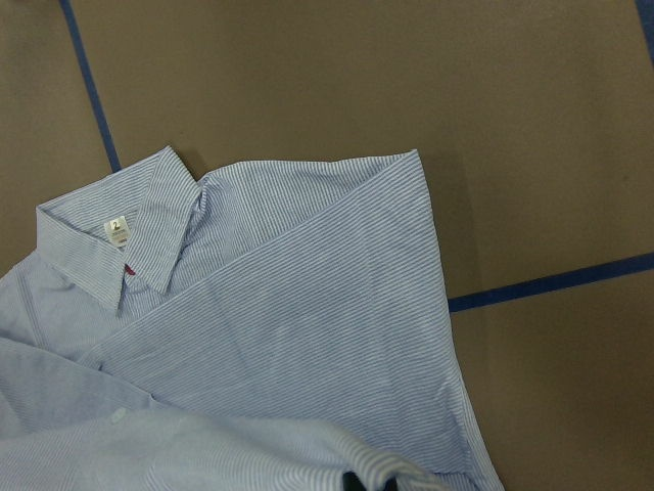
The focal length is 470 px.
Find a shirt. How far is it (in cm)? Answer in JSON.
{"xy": [282, 296], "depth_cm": 36.1}
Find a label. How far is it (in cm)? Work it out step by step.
Position in the image: (117, 229)
Endpoints: (113, 219), (122, 245)
Apparent size = √((122 − 113)² + (245 − 219)²) = 28 px
Real size ≈ 2.4 cm
Depth = focal length × real size ÷ apparent size = 470 × 2.4 ÷ 28 = 40.3 cm
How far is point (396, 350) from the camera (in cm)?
33.5
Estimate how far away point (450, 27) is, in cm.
30.5
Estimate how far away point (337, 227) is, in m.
0.34
